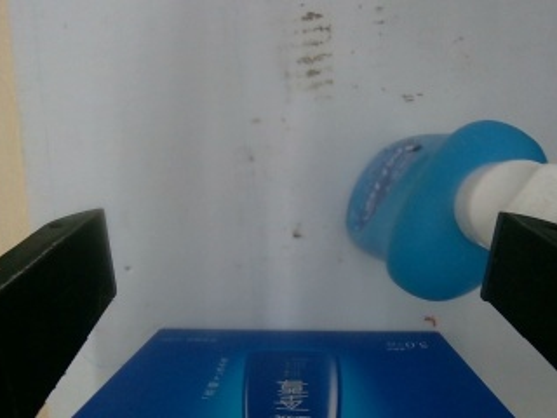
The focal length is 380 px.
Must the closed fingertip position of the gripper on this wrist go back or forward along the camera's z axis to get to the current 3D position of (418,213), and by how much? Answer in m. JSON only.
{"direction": "forward", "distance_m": 0.049}

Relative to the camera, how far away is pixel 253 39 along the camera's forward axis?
0.311 meters

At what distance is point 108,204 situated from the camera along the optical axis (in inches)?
12.96

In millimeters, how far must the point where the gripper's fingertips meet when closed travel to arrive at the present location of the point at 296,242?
212

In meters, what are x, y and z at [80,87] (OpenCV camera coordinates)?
(-0.173, -0.106, 0.321)

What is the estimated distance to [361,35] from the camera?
1.007 feet

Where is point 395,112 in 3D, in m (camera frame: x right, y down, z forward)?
(0.095, -0.078, 0.311)

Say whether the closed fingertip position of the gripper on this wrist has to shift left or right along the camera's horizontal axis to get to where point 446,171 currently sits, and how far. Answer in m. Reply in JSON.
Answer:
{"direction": "right", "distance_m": 0.064}

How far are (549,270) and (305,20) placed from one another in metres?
0.286

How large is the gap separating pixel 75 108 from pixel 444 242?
314 millimetres

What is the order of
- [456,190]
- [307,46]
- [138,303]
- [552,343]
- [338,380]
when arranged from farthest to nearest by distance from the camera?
[138,303]
[307,46]
[338,380]
[456,190]
[552,343]

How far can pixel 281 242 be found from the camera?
32.5cm

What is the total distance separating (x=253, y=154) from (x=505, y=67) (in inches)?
8.30

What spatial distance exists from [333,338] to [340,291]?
39 millimetres

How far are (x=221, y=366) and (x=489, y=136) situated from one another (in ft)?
0.714

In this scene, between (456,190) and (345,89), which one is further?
(345,89)

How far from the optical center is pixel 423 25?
0.997ft

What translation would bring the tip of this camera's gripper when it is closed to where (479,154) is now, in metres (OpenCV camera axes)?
(0.077, -0.030, 0.042)

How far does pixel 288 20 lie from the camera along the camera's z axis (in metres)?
0.308

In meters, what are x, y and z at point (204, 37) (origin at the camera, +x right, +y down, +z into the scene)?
(-0.062, -0.143, 0.312)

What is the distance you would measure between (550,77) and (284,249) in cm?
25.0

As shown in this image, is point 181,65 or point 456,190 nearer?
point 456,190

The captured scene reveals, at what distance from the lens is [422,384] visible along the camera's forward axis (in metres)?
0.244

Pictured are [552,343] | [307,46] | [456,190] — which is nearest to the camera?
[552,343]

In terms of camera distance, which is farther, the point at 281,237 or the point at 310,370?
the point at 281,237

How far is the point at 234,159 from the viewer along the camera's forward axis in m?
0.321

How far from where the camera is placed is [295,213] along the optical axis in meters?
0.322
